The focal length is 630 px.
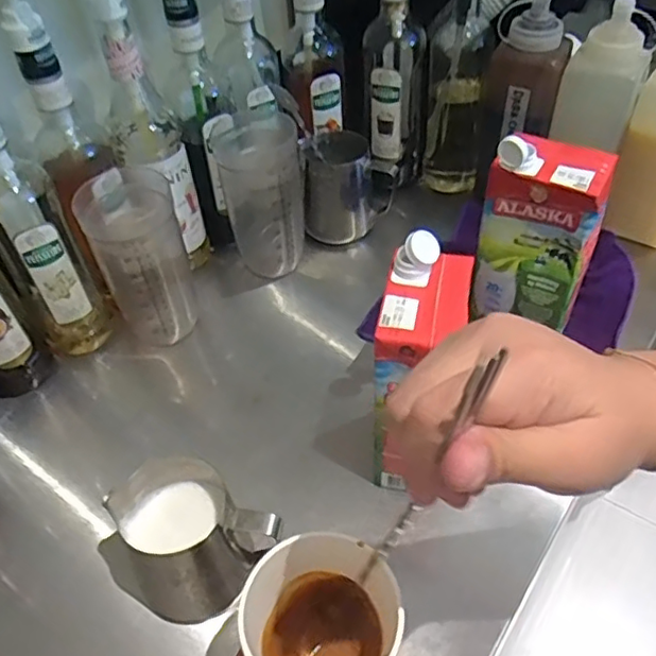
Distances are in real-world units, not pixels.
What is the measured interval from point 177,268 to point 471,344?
1.620 feet

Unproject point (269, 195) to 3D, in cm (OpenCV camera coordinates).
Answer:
(-6.2, -13.9, 66.2)

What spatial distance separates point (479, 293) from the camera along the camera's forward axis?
64.6 centimetres

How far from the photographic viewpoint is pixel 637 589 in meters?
1.406

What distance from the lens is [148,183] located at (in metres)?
0.635

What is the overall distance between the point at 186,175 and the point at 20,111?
7.27 inches

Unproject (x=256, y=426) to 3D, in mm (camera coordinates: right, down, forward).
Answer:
(-94, 129, 830)

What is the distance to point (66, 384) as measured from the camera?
0.731m

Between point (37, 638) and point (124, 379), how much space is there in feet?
1.155

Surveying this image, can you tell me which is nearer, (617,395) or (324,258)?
(617,395)

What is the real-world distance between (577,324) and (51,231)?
0.526m

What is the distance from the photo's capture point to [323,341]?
32.98 inches

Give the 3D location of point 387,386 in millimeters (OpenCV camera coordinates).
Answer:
(43, 42, 450)

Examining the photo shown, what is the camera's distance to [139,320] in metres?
0.660

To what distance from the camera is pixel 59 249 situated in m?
0.598

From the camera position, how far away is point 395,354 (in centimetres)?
42.4

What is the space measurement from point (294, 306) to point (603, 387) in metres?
0.623

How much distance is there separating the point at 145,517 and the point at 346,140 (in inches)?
19.29

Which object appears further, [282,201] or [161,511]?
[282,201]

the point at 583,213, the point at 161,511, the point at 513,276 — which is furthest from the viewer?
the point at 513,276

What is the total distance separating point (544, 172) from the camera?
55.6 centimetres

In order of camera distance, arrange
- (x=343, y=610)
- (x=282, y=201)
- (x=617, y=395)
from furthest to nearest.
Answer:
(x=282, y=201)
(x=343, y=610)
(x=617, y=395)

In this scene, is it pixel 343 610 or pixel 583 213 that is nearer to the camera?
pixel 343 610
